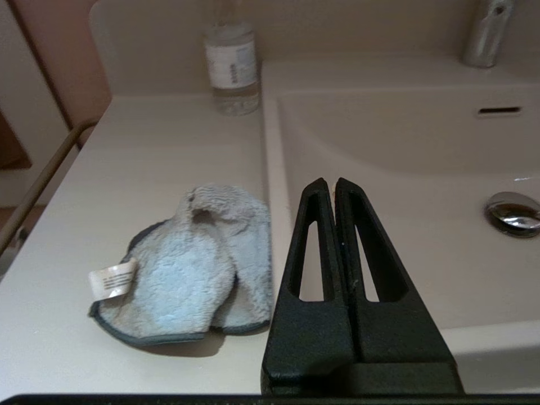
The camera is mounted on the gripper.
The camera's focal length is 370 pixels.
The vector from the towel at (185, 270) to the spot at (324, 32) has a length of 40 centimeters.
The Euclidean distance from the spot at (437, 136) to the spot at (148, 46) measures 40 centimeters.
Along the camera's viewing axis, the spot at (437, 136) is 46 centimeters out.
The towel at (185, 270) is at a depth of 25 centimeters.
